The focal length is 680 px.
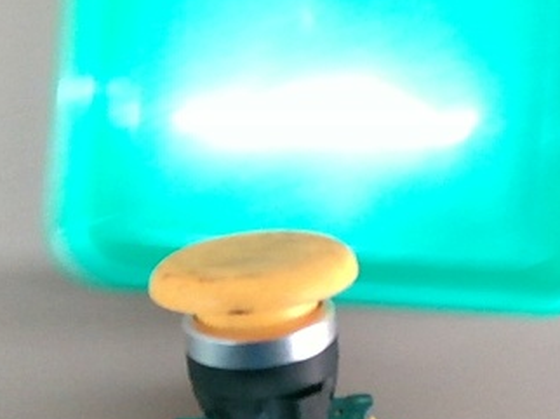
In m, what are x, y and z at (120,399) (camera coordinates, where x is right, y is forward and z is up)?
(-0.074, 0.322, -0.089)

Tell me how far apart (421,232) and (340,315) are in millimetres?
56

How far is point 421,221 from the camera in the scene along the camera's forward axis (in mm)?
321

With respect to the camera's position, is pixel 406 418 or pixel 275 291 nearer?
pixel 275 291

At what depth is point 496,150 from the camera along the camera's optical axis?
0.321 m

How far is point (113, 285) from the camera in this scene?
11.70 inches

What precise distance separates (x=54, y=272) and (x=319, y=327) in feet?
0.726

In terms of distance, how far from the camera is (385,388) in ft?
1.060

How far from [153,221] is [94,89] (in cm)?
6.5

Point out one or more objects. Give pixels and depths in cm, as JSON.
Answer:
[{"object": "yellow-capped button", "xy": [254, 296], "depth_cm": 12.7}]

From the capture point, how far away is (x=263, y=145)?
0.319 m

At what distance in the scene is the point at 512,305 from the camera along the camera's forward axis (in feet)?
0.987

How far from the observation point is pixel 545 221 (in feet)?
1.055

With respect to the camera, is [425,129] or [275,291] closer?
[275,291]

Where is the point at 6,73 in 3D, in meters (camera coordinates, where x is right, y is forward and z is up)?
(-0.125, 0.318, 0.062)

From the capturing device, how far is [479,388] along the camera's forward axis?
0.324m

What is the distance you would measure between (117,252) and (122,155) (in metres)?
0.046
